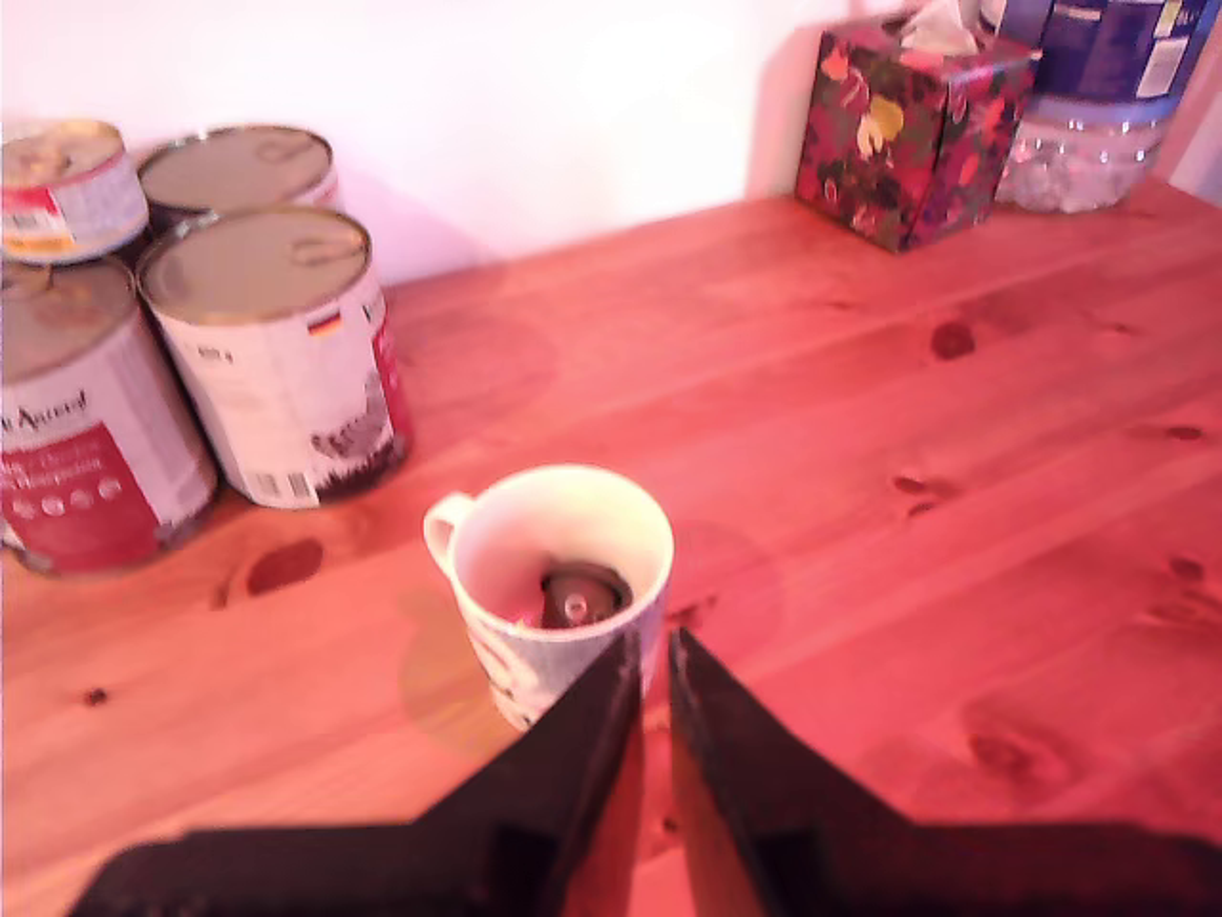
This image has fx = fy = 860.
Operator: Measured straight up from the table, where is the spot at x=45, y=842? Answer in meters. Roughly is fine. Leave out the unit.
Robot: 0.00
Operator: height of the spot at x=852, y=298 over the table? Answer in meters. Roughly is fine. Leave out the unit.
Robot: 0.00
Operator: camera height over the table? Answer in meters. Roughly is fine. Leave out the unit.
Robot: 0.31
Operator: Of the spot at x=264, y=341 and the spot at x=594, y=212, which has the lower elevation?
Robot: spot at x=594, y=212
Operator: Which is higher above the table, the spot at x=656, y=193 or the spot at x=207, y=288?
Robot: spot at x=207, y=288
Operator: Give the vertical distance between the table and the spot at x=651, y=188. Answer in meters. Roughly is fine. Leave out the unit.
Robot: 0.03
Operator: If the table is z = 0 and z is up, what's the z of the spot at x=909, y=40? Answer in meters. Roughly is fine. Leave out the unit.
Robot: 0.12
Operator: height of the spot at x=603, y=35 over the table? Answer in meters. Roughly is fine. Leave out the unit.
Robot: 0.14
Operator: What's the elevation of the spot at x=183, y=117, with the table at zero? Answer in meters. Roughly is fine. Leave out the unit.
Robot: 0.13
